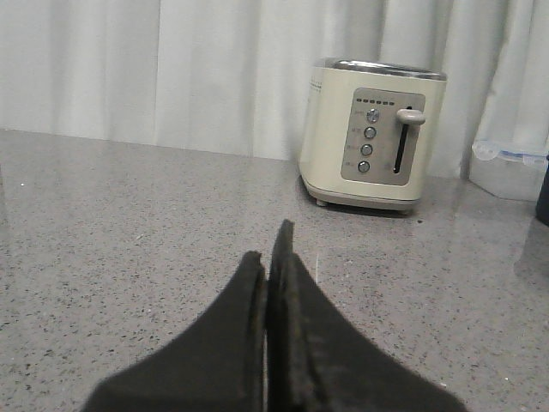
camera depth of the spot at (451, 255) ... 43.6 centimetres.
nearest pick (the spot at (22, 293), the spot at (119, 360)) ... The spot at (119, 360).
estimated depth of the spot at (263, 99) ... 75.1 centimetres.
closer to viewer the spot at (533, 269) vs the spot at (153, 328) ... The spot at (153, 328).
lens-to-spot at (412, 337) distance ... 29.2 centimetres.
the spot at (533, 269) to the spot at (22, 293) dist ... 45.0 centimetres.
